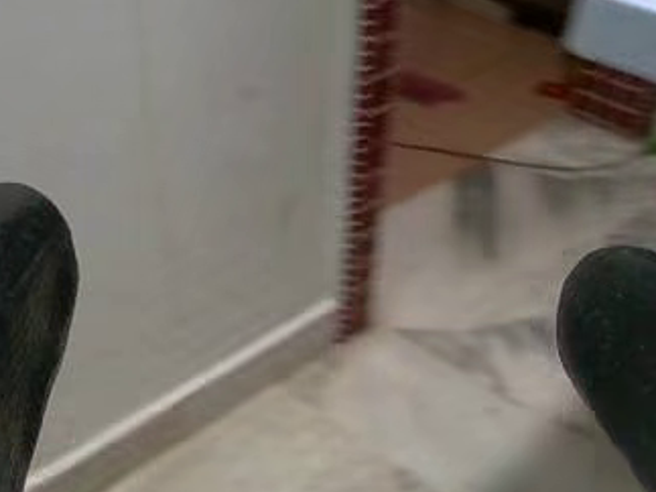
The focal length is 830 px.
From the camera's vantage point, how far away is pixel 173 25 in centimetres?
79.8

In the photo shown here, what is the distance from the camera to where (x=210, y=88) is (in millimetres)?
859

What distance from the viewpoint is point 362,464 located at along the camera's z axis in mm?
1074

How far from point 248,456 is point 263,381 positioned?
0.115 metres

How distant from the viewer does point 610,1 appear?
494 mm

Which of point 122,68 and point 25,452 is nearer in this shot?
point 25,452

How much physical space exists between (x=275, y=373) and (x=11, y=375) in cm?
110.1

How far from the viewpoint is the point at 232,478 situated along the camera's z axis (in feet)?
3.433

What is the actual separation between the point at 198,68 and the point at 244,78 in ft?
0.210

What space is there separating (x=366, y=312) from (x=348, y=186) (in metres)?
0.242

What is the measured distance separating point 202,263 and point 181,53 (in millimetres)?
262

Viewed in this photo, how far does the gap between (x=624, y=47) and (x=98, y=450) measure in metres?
0.756

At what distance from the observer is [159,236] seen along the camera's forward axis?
90.2 centimetres

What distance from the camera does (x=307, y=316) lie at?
1172 millimetres

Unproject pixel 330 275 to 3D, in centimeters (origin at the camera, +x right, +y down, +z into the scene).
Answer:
(0.1, 4.2, 117.1)

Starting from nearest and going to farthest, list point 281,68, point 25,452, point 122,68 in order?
point 25,452 → point 122,68 → point 281,68

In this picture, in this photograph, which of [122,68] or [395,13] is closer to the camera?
[122,68]

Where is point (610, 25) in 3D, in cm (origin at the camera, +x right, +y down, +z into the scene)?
(16.7, -13.1, 49.9)

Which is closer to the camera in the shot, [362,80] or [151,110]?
[151,110]

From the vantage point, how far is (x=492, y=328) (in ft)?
4.212

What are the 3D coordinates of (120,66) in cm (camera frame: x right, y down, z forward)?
(-19.9, -17.2, 77.8)

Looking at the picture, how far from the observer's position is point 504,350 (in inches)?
49.06

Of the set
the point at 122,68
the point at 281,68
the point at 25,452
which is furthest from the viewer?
the point at 281,68
